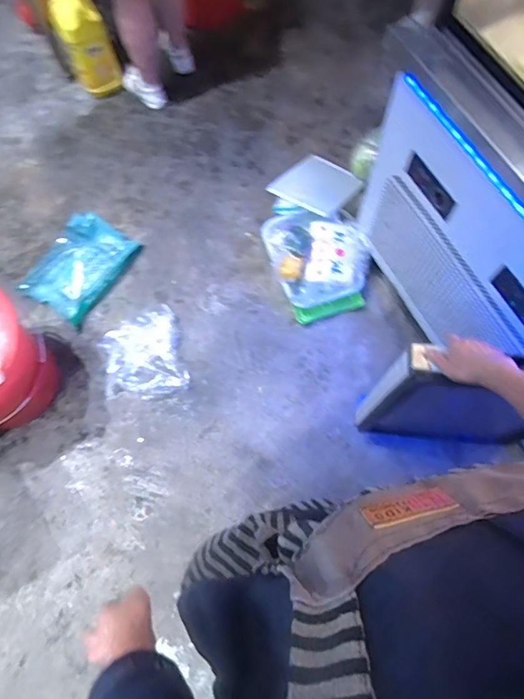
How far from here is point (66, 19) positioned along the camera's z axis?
1312mm

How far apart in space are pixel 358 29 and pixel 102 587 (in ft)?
5.861

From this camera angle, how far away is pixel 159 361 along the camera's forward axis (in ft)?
4.330

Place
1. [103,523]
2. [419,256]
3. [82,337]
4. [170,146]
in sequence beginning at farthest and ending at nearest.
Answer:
1. [170,146]
2. [82,337]
3. [103,523]
4. [419,256]

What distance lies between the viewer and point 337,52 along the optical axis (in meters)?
1.492

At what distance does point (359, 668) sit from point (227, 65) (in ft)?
5.919

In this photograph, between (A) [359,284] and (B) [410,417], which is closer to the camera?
(B) [410,417]

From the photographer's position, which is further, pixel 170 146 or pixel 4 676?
pixel 170 146

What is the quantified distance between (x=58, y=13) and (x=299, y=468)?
1472mm

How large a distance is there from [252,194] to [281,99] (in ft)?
1.088

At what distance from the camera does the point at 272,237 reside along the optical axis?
4.122ft

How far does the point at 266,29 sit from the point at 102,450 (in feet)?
4.809

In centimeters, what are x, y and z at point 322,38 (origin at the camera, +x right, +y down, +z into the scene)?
(19.8, -102.2, 149.9)

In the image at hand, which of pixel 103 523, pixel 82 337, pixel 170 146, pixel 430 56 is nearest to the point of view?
pixel 430 56

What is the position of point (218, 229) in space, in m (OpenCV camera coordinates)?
(-0.139, -0.384, 1.464)

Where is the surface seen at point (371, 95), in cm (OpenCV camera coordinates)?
(35.9, -83.3, 150.0)

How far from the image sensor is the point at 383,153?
1045 millimetres

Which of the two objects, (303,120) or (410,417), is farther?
(303,120)

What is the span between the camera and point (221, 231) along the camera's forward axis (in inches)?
57.62

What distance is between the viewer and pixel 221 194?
1491 mm

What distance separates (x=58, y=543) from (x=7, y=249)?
2.903 feet

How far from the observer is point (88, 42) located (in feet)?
4.403

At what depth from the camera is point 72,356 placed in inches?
52.95
